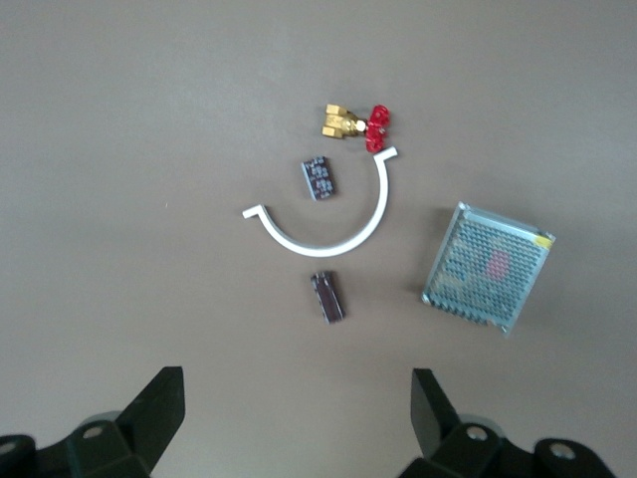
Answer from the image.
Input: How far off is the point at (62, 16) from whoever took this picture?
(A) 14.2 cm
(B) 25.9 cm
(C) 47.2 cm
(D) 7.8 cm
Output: C
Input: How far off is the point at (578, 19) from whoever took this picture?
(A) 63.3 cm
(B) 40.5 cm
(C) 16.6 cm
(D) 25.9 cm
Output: B
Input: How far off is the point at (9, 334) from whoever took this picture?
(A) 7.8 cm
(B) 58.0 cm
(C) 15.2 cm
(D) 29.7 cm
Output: B
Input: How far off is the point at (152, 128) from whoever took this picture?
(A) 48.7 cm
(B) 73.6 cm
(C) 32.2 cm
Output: A
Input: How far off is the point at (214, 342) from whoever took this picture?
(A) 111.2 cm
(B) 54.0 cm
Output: B
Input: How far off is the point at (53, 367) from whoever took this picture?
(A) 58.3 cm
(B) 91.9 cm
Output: A
